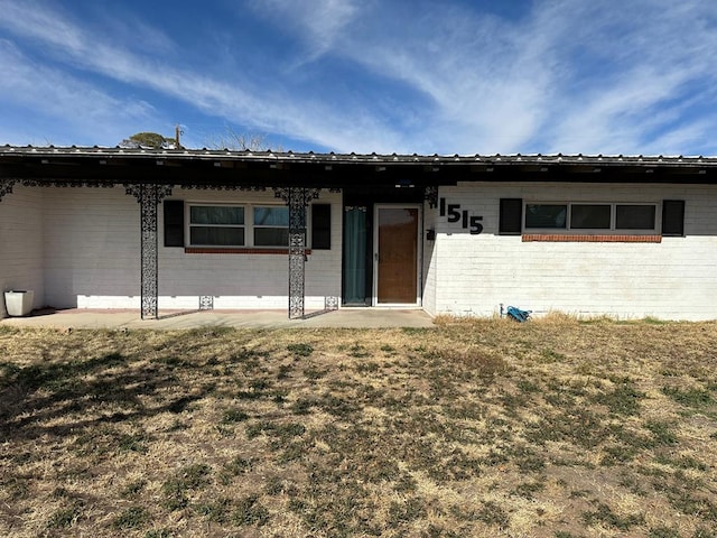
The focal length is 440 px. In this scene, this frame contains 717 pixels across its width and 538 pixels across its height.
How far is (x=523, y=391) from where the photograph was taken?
4750 mm

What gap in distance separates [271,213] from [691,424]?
7803 mm

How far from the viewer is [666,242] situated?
8.67 metres

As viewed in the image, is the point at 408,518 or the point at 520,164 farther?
the point at 520,164

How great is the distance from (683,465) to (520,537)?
1.67 metres

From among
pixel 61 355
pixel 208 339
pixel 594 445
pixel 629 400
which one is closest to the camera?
pixel 594 445

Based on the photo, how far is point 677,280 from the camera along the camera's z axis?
28.6 feet

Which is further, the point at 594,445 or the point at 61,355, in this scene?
the point at 61,355

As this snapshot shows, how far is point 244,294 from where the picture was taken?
9.47 meters

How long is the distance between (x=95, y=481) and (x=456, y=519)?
234 centimetres

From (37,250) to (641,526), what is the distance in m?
10.5

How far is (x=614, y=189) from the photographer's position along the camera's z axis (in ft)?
28.2

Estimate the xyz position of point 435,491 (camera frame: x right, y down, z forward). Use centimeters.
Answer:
(50, 146, 289)

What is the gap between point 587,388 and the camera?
16.0 ft

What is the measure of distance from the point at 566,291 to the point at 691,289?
249 centimetres

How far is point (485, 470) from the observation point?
3.17 meters

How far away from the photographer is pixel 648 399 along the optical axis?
4590 mm

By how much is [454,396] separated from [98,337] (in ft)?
17.9

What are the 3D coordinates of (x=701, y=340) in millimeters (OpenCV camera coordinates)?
(5564, 1153, 7156)

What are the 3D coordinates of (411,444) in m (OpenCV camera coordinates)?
(0.42, 1.40, 3.52)

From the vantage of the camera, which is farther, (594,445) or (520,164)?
(520,164)

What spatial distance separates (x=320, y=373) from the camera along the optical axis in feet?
17.3

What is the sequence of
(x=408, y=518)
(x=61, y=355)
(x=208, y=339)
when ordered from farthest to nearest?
(x=208, y=339) → (x=61, y=355) → (x=408, y=518)
